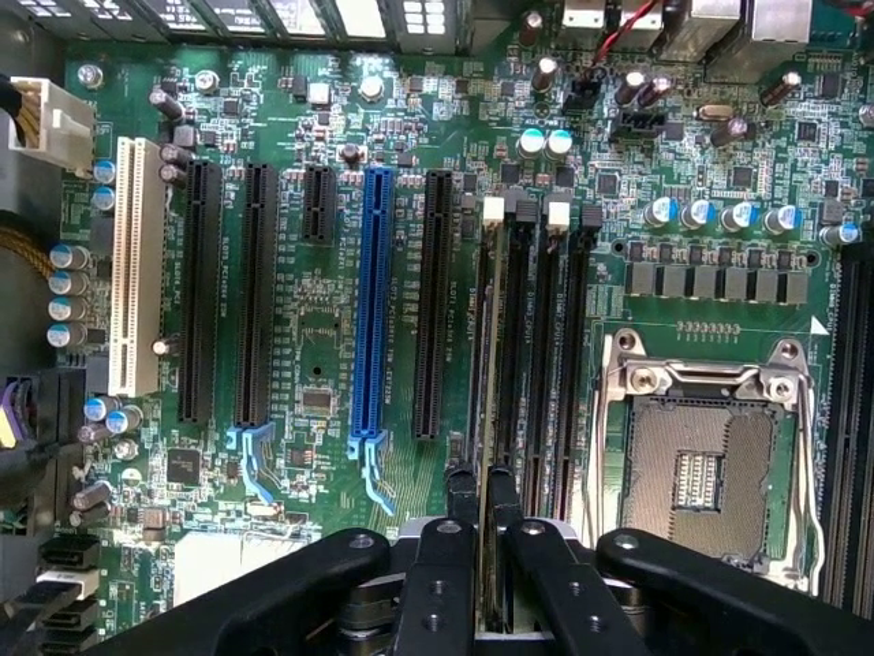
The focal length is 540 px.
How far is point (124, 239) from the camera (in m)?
0.175
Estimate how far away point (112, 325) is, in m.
0.176
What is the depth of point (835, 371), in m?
0.183
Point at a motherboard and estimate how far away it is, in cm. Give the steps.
Position in the image: (377, 272)
Edges: (51, 339), (837, 310)
Span in the image = √((837 - 51)² + (339 - 310)²) = 787 px
True span ≈ 27.0 cm
Distance from the camera = focal length × true span / span in the image = 540 × 27.0 / 787 = 18.5 cm
